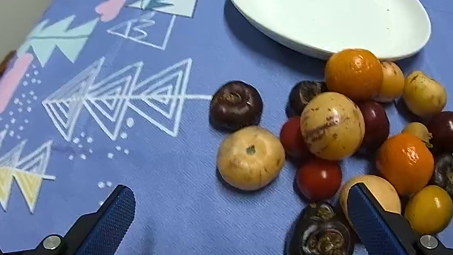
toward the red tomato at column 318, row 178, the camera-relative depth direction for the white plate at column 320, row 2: closer
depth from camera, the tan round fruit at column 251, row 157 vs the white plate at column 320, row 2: closer
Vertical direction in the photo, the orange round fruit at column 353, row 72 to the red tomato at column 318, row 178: down.
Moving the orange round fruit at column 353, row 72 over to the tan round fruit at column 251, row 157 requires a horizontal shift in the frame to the left.
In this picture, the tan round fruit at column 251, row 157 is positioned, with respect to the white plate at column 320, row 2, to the left.
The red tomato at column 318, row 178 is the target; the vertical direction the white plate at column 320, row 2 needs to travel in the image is down.
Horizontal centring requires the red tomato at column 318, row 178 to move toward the left.
